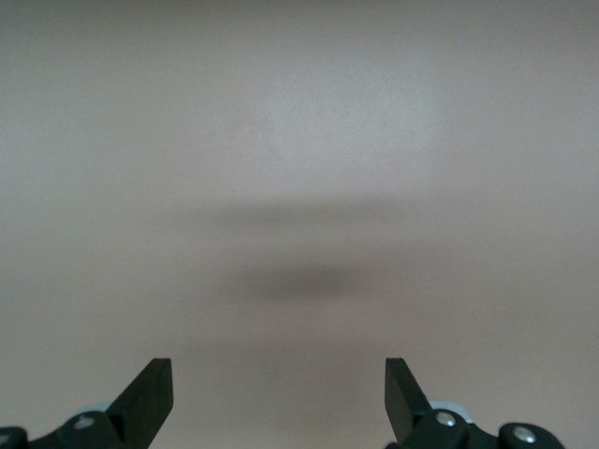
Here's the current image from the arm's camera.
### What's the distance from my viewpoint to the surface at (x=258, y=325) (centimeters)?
50.0cm

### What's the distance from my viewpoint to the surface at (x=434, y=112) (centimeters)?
43.6cm

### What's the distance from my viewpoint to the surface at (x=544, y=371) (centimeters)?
52.1cm

